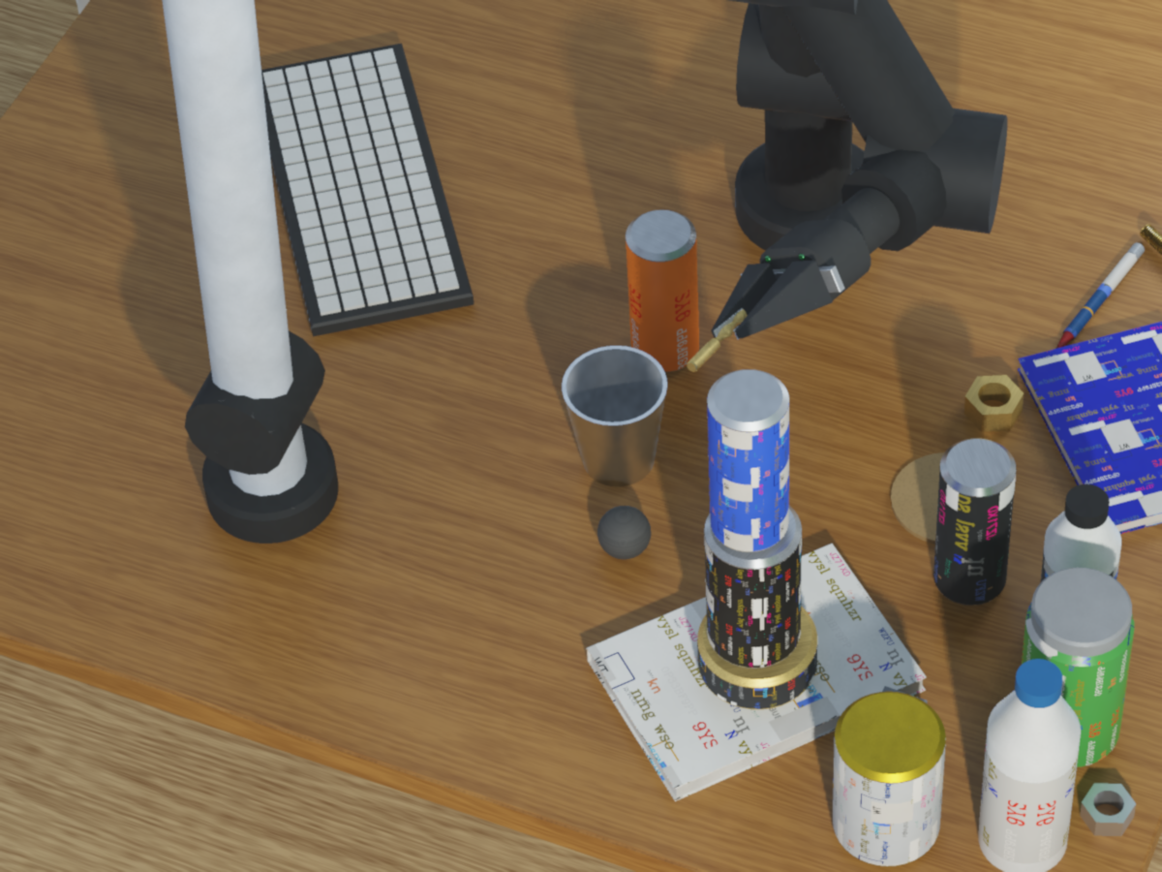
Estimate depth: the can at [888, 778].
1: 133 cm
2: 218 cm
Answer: 2
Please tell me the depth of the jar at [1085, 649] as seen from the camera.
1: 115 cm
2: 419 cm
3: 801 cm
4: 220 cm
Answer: 4
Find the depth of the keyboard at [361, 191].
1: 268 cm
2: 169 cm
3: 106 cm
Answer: 1
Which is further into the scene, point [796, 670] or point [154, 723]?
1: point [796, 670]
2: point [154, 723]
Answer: 2
